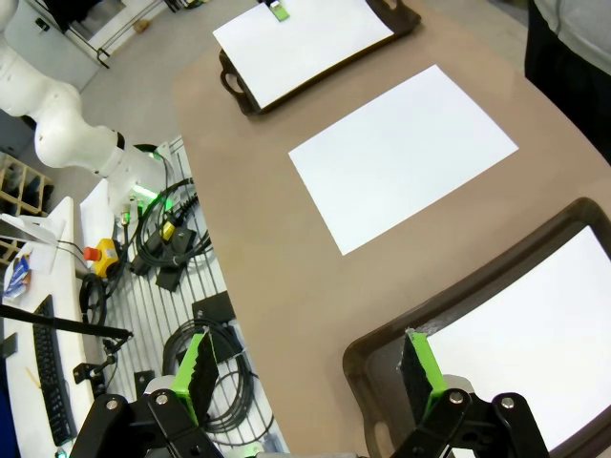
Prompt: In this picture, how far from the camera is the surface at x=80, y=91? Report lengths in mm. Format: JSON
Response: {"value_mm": 3341}

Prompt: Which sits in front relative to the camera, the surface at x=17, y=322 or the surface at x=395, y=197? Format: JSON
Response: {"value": "surface at x=395, y=197"}

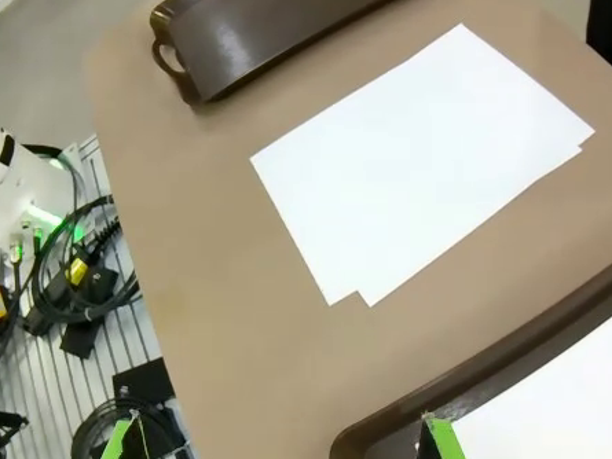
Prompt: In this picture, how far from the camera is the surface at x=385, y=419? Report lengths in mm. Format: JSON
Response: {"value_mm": 382}

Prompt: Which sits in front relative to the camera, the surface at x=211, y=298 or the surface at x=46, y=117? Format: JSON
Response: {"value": "surface at x=211, y=298"}

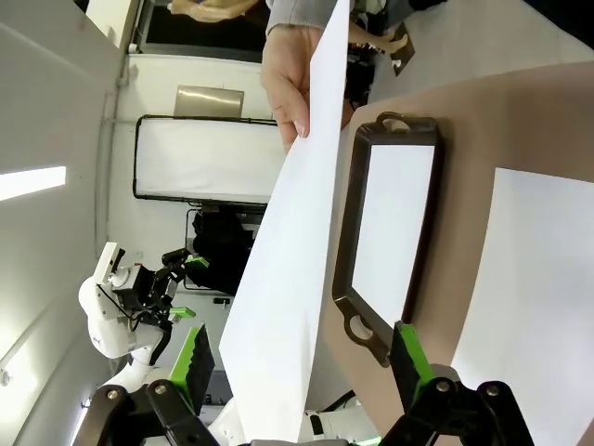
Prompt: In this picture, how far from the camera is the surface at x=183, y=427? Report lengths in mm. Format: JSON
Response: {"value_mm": 76}

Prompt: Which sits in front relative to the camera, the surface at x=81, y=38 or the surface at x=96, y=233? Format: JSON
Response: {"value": "surface at x=81, y=38"}

